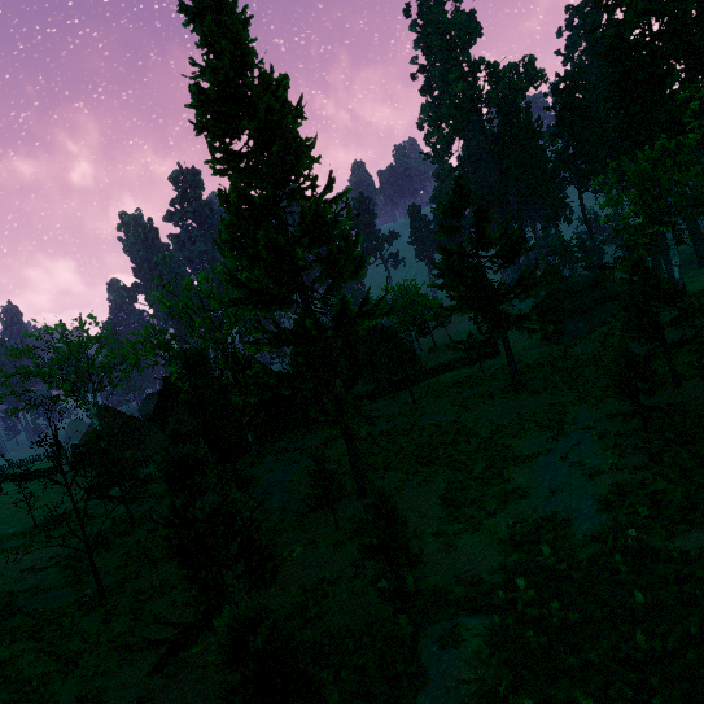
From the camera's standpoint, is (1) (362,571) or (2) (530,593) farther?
(1) (362,571)

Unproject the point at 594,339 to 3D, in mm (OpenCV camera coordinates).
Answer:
(17159, -856, 30251)

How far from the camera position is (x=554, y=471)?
17.3m

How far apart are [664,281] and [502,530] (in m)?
13.0

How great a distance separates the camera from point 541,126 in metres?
63.8

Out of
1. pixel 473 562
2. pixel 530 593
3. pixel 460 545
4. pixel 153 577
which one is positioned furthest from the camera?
pixel 153 577

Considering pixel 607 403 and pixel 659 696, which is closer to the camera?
pixel 659 696

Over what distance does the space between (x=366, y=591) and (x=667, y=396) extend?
50.5ft

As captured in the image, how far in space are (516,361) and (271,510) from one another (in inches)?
976

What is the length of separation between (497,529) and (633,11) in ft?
161

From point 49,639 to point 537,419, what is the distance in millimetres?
23378

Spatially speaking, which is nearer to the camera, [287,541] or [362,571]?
[362,571]

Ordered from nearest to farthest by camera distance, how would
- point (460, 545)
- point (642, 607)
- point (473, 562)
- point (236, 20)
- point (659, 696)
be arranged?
point (659, 696), point (642, 607), point (473, 562), point (460, 545), point (236, 20)

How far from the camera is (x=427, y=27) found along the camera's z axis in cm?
6763

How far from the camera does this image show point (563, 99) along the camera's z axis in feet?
194

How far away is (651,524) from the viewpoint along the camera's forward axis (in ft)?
37.4

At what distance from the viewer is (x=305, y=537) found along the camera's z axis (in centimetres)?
1830

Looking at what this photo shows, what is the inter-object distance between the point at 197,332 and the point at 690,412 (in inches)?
978

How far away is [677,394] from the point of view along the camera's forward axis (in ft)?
59.8

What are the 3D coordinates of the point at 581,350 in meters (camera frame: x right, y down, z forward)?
(15.97, -0.03, 29.70)

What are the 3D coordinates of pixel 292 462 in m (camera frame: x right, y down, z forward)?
(-3.89, 7.13, 26.41)

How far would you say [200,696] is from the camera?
393 inches

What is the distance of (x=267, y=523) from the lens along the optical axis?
784 inches
